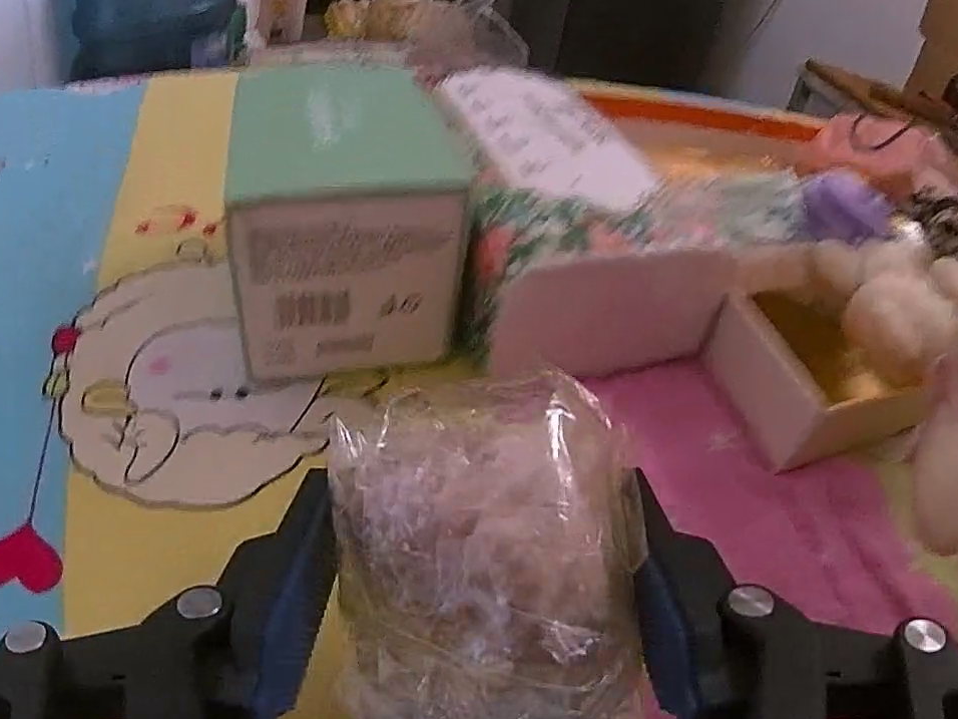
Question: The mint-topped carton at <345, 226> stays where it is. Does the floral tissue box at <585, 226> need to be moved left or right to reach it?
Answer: Left

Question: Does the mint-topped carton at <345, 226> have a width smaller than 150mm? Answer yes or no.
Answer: Yes

